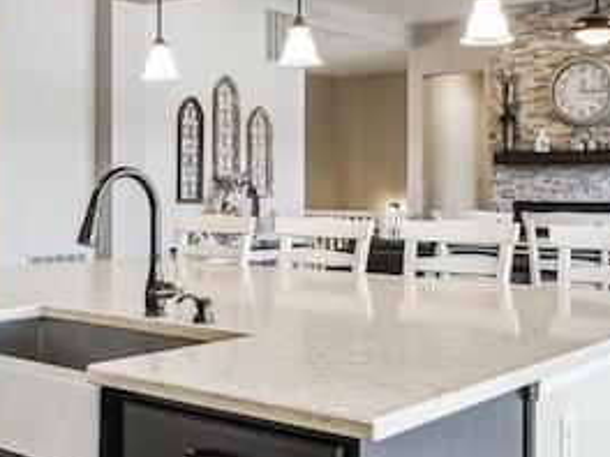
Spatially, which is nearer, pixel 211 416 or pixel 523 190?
pixel 211 416

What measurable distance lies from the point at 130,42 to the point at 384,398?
553 cm

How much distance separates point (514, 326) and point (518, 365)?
473 millimetres

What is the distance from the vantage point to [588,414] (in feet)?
6.73

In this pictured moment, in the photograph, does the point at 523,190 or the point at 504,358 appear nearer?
the point at 504,358

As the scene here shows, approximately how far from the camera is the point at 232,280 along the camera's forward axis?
10.3ft

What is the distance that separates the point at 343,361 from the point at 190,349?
30cm

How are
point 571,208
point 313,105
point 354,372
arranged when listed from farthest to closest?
point 313,105, point 571,208, point 354,372

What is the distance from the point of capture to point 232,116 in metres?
7.66

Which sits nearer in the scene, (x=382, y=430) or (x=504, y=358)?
(x=382, y=430)

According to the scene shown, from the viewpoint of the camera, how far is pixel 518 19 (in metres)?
8.88

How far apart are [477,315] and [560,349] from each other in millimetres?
495

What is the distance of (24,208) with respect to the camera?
19.9 ft

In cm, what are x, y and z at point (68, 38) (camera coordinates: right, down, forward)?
(-164, -132, 630)

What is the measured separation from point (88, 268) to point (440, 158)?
7.72 m

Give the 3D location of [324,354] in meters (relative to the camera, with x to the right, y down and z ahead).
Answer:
(0.04, 0.24, 1.79)

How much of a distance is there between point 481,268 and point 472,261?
0.15ft

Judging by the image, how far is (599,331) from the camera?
6.86 feet

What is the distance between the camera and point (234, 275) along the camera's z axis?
10.9ft

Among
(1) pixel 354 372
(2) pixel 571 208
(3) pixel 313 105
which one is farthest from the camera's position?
(3) pixel 313 105

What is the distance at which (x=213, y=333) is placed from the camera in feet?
6.81

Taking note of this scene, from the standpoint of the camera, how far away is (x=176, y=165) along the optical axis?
715 centimetres

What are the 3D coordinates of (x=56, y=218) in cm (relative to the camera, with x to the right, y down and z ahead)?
(-169, -7, 626)
